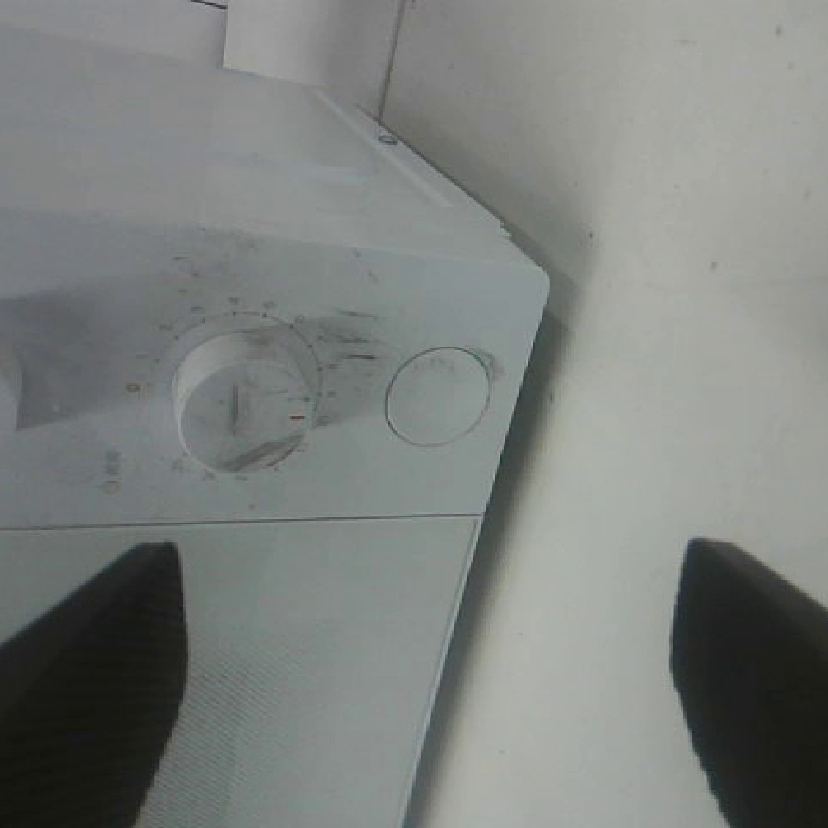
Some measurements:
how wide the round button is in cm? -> 3.4 cm
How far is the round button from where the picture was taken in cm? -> 27.1 cm
